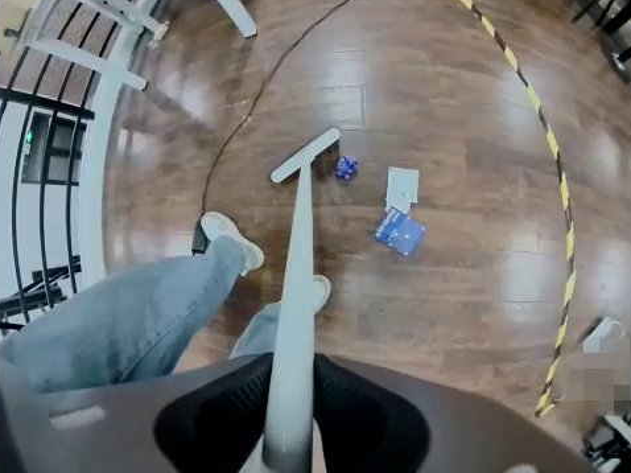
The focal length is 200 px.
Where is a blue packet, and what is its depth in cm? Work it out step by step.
Pixel: (400, 231)
Edge pixels: (390, 247), (409, 216)
Size in pixels = √((409 − 390)² + (247 − 216)²) = 36 px
Real size ≈ 10.3 cm
Depth = focal length × real size ÷ size in pixels = 200 × 10.3 ÷ 36 = 57.2 cm
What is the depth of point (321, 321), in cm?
64.4
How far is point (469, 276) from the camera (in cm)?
49.4
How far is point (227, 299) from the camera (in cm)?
74.2
